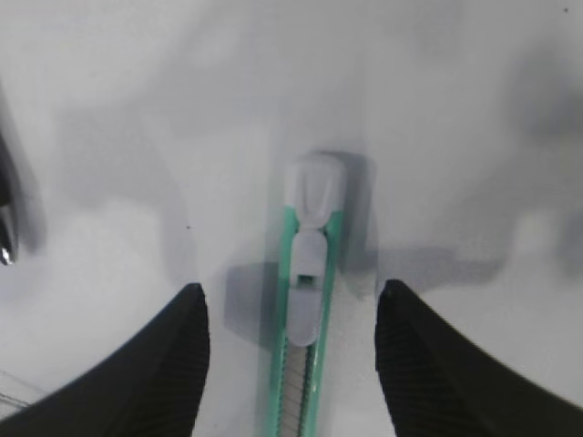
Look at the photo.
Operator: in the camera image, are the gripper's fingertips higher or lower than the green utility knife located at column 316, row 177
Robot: Lower.
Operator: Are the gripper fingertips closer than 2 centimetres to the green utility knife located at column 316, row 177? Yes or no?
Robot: No.
